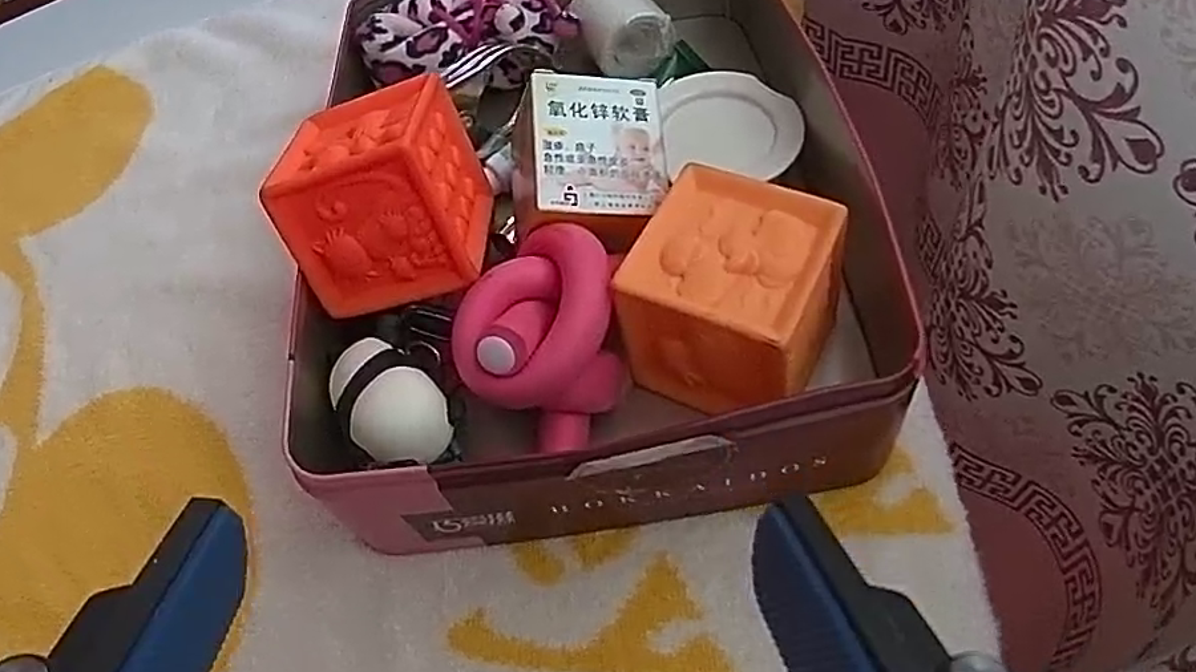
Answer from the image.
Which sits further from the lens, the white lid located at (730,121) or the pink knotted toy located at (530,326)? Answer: white lid
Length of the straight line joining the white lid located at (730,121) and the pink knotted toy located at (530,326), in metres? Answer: 0.120
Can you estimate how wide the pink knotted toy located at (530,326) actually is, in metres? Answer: 0.055
